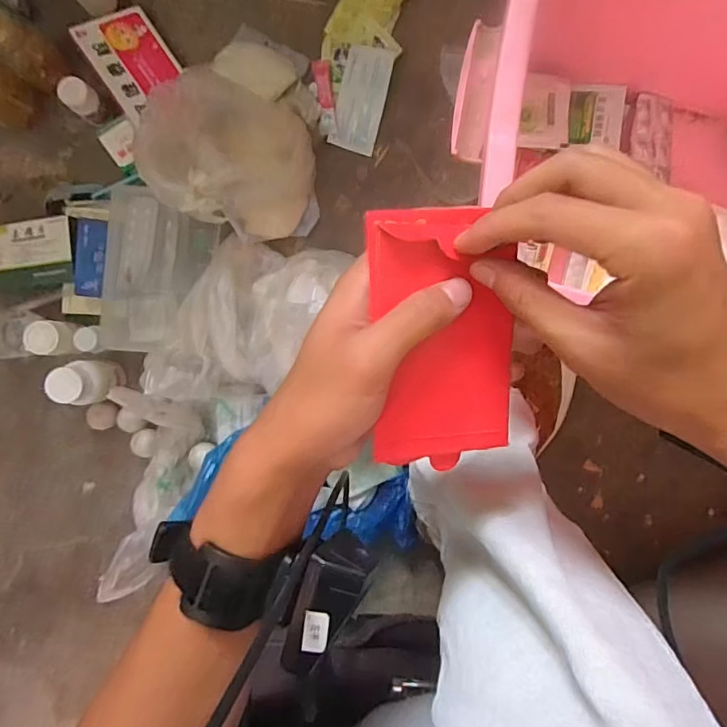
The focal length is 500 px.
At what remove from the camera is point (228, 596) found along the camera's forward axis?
25.1 cm

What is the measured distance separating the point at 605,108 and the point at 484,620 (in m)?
0.523

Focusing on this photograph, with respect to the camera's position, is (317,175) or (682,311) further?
(317,175)

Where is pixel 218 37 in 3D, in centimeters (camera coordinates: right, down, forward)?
(-17.0, -38.5, 58.5)

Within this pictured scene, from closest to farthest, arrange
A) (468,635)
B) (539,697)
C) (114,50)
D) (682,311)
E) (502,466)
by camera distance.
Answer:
(682,311)
(539,697)
(468,635)
(502,466)
(114,50)

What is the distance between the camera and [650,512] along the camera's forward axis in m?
0.589

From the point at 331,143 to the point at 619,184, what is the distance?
1.458ft

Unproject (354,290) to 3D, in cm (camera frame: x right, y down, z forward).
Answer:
(-0.4, -3.5, 23.6)

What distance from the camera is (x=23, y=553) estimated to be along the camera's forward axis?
61.0 cm

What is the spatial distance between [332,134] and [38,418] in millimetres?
462

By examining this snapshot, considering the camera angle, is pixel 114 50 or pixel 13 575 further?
pixel 13 575

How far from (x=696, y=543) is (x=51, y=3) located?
0.964 m

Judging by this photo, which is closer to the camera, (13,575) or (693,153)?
(693,153)

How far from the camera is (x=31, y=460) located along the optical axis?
598 millimetres

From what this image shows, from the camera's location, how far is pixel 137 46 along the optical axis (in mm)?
550

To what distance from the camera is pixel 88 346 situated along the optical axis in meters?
0.545

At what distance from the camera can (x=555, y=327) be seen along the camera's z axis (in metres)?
0.208

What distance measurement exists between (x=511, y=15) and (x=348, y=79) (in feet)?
0.943

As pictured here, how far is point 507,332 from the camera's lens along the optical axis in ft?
0.845

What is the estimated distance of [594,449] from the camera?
0.588 m

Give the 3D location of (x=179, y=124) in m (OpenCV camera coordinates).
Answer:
(-0.173, -0.226, 0.475)

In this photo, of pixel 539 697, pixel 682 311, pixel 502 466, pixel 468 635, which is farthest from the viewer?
pixel 502 466

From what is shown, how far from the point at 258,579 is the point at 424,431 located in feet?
0.359
